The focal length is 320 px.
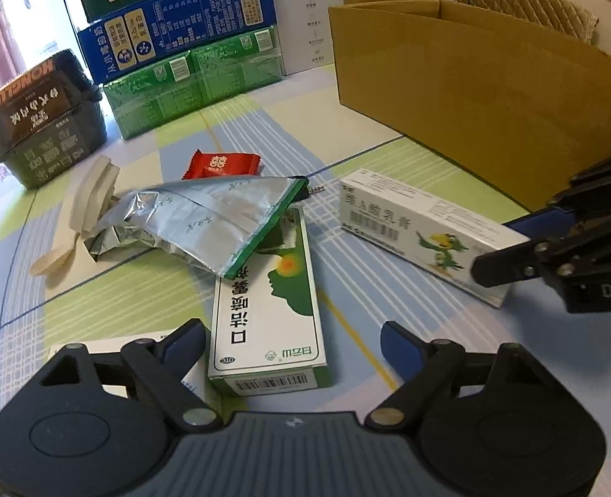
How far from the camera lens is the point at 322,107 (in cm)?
37.3

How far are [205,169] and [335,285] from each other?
0.511 feet

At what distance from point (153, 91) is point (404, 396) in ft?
1.494

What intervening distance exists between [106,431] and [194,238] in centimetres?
12.7

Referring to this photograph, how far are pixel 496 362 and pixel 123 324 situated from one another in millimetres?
218

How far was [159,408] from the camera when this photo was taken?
63 mm

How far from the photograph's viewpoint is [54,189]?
0.346 metres

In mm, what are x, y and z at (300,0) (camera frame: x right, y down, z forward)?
(-4, -389, 393)

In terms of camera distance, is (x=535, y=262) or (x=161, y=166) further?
(x=161, y=166)

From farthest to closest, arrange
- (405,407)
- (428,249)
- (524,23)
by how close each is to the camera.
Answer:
(524,23), (428,249), (405,407)

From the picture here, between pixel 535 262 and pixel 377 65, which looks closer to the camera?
pixel 535 262

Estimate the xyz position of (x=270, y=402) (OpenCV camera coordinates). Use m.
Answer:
(-0.018, 0.080, 0.153)

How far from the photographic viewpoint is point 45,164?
34.3 cm

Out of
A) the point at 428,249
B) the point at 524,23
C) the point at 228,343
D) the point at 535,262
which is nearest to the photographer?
the point at 535,262

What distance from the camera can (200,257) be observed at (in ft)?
0.525

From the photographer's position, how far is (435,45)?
20.7 centimetres

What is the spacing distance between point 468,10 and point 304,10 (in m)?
0.254

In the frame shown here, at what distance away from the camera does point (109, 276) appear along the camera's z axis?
0.228 m

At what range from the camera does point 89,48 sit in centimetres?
28.6

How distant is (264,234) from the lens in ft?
0.572

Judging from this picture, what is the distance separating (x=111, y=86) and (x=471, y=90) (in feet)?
1.389

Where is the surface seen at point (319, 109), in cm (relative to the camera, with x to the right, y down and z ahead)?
(1.8, -17.1, 37.0)

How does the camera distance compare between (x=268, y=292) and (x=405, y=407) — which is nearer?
(x=405, y=407)
